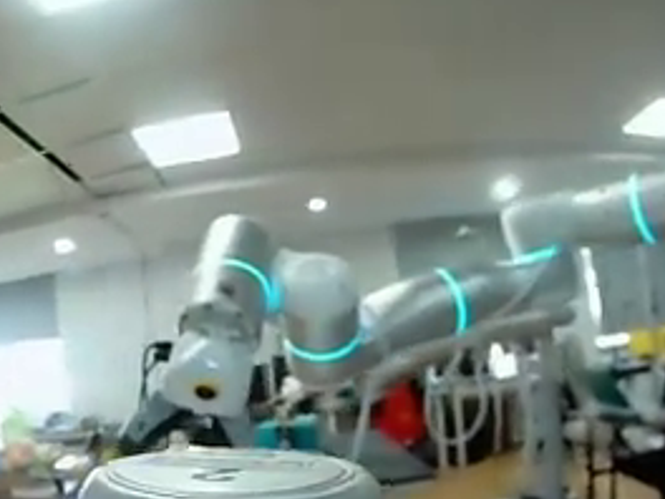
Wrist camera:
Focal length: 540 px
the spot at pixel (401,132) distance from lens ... 147.2 in
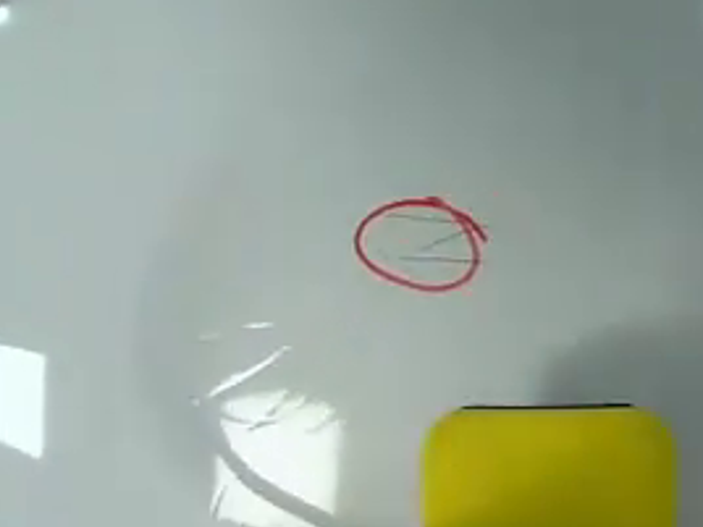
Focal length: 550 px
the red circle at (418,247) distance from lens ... 6.8 in
